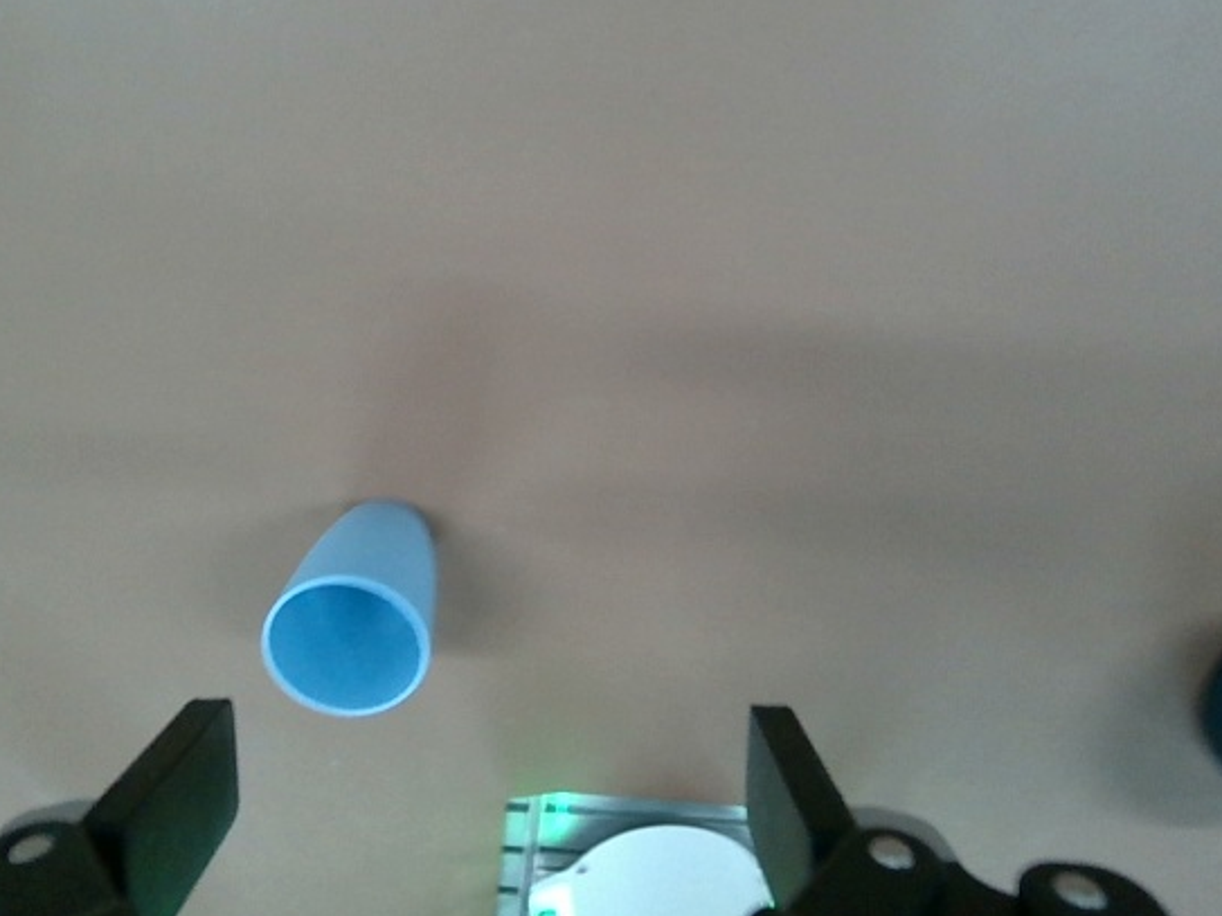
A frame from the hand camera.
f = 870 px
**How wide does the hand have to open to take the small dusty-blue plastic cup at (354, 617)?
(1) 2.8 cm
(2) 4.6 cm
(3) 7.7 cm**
3

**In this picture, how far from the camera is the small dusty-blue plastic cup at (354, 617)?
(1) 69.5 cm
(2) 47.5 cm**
2

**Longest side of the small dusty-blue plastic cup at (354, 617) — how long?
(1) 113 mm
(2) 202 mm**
1

